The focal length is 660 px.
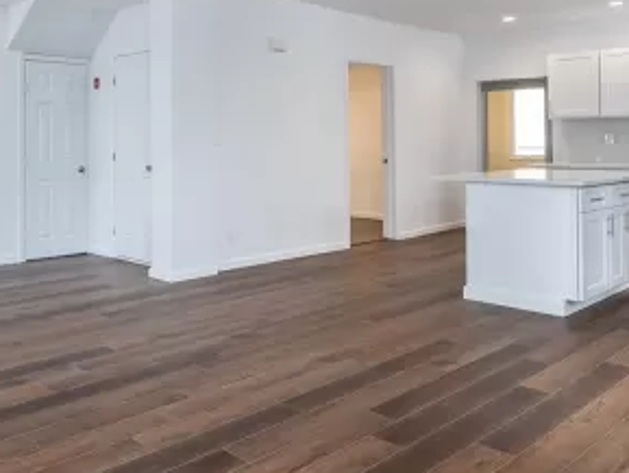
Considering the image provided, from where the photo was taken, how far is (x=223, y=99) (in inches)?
234

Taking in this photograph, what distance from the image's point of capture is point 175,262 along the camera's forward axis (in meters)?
5.61

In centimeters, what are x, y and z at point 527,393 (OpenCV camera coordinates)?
(96, 70, 338)

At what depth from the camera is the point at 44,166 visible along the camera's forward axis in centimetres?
638

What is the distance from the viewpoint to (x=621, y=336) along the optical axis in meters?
4.36

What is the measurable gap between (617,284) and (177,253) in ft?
11.2

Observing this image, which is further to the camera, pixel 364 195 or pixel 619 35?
pixel 364 195

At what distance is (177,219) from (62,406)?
276cm

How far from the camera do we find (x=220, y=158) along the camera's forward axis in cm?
598

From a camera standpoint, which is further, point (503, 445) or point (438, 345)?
point (438, 345)

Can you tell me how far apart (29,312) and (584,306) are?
3.88 meters

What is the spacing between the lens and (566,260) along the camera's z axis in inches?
187

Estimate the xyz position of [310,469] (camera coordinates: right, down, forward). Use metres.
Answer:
(-0.04, 0.82, 2.54)

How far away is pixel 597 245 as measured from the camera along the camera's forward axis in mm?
4999

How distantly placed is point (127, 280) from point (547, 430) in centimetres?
371

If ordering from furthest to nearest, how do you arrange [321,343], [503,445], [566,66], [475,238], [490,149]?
1. [490,149]
2. [566,66]
3. [475,238]
4. [321,343]
5. [503,445]

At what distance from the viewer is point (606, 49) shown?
7.85 metres

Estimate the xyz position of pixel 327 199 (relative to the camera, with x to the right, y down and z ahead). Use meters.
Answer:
(0.10, -0.44, 7.24)

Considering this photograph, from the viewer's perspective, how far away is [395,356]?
12.6 feet

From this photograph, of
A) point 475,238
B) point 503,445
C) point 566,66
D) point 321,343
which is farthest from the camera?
point 566,66

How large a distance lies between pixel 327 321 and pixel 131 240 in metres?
2.82

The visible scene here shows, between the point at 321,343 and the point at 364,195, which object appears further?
the point at 364,195

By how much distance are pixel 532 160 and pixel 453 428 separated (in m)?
7.38
